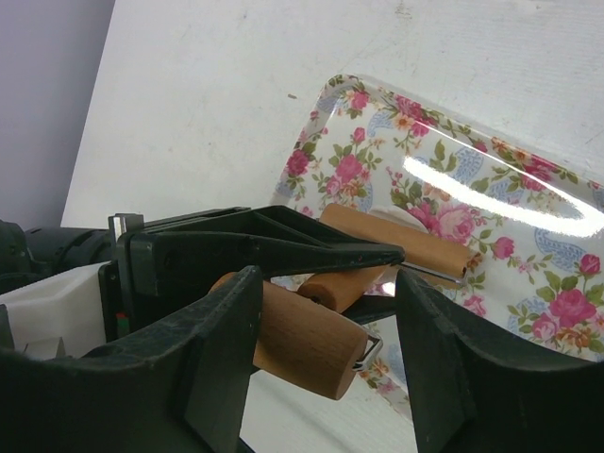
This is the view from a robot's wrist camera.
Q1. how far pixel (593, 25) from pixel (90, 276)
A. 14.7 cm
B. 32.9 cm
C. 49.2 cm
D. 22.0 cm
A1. B. 32.9 cm

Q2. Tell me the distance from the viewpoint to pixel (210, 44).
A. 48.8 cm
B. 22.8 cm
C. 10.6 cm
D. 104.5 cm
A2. A. 48.8 cm

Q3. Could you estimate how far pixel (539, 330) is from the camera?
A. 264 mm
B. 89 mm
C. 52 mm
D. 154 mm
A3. A. 264 mm

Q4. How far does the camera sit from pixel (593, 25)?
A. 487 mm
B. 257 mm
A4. B. 257 mm

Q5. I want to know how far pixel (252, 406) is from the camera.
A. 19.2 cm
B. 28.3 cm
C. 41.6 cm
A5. C. 41.6 cm

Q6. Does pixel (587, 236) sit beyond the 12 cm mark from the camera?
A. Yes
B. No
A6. A. Yes

